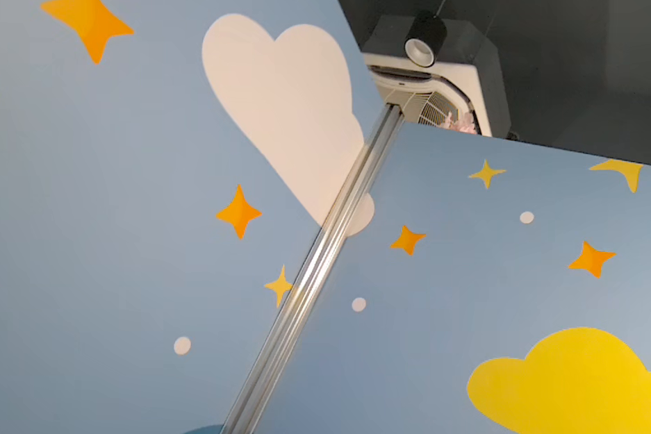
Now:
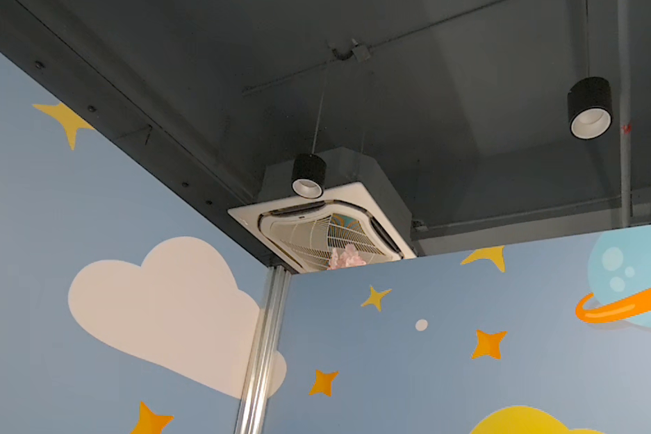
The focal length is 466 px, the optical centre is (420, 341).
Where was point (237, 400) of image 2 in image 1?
[318, 226]
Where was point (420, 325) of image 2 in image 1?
[525, 217]
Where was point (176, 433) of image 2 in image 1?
[261, 231]
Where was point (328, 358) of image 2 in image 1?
[418, 218]
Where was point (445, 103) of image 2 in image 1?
[589, 12]
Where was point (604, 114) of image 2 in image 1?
out of view
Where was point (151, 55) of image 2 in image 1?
out of view
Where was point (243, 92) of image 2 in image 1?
out of view
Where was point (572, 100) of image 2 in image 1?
out of view
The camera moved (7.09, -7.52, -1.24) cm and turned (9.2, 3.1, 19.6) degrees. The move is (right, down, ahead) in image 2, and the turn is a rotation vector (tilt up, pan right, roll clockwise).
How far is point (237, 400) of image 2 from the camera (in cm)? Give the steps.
Same point in image 1: (318, 226)
Lens distortion: small, but non-square pixels can throw off triangulation
Depth ≈ 78.9 cm
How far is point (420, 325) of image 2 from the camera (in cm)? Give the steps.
Same point in image 1: (525, 217)
Lens distortion: small, but non-square pixels can throw off triangulation
Depth ≈ 75.7 cm
